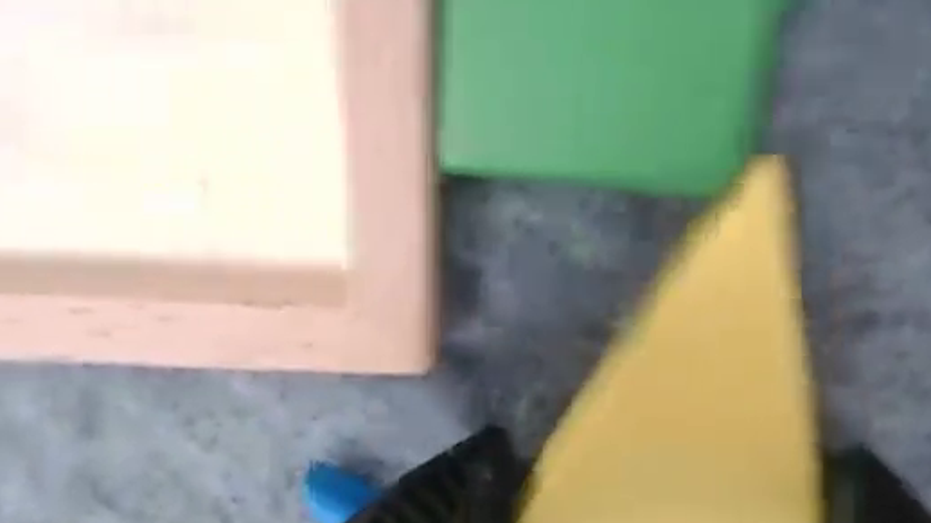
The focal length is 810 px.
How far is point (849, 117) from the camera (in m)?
0.095
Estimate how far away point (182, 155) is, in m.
0.096
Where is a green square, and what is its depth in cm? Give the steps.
Location: (610, 22)
Edge pixels: (441, 44), (777, 44)
Size in pixels = 777 - 441 = 336 px
Actual size ≈ 3.5 cm
Distance from the camera = focal length * actual size / size in pixels = 810 * 3.5 / 336 = 8.4 cm
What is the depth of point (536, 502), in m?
0.112
